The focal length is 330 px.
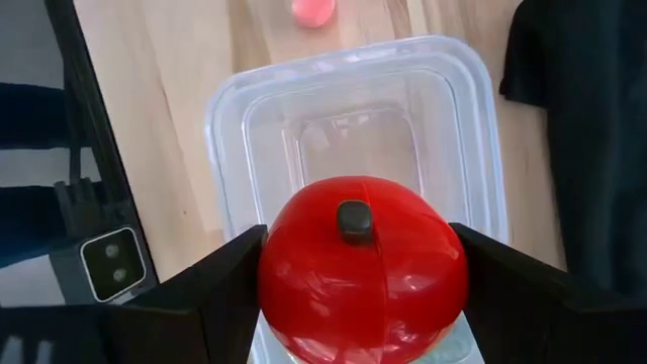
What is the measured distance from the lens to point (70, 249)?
0.675 ft

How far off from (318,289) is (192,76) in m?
0.205

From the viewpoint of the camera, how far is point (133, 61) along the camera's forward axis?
9.16 inches

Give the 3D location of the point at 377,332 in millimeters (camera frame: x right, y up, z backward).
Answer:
(11, -34, -74)

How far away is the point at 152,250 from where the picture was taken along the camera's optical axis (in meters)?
0.256

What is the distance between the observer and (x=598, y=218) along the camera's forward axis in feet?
0.636

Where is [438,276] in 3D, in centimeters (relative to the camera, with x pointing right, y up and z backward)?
(2.6, -2.2, -7.7)

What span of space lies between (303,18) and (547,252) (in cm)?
21.5

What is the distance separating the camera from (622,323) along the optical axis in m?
0.048

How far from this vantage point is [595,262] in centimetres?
19.9

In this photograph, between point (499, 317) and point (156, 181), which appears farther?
point (156, 181)

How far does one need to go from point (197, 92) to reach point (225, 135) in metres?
0.101

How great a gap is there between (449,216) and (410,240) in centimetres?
15.4

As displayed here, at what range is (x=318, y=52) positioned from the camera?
21.4 cm

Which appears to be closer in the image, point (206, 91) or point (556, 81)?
point (556, 81)

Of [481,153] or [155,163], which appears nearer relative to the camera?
[481,153]

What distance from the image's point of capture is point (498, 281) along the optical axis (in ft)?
0.248

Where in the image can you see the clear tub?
(460,121)
